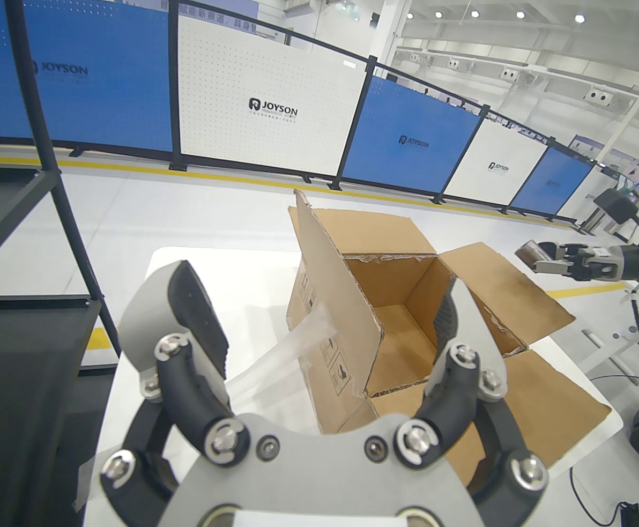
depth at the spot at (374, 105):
230.6cm
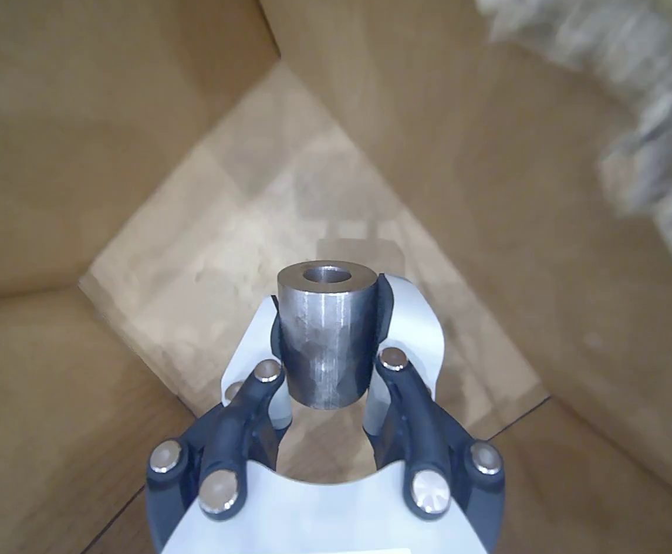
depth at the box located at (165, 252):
19.2cm
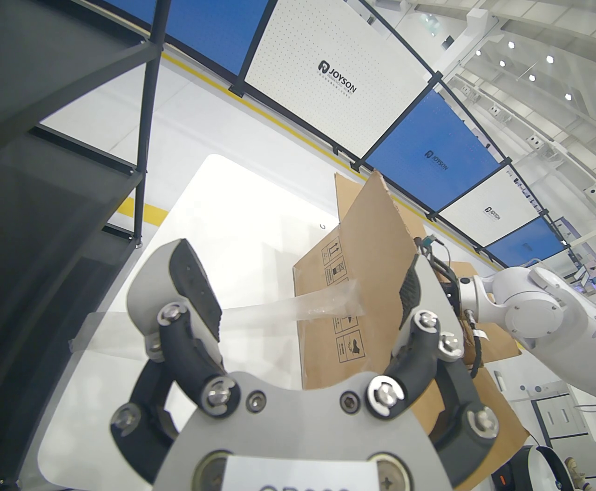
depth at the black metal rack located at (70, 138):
53.6cm
